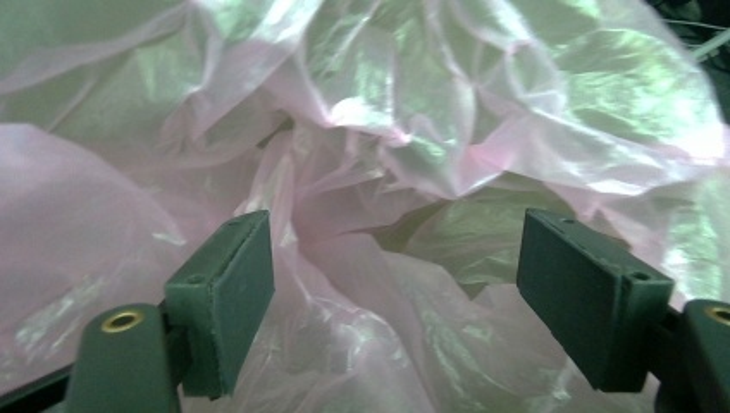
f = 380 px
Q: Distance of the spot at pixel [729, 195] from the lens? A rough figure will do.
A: about 4in
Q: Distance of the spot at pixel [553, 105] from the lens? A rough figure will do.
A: about 4in
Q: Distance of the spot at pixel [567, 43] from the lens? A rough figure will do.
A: about 4in
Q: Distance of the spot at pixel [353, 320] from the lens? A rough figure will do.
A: about 4in
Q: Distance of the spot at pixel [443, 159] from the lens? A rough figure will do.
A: about 4in
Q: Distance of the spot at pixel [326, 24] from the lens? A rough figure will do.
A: about 3in
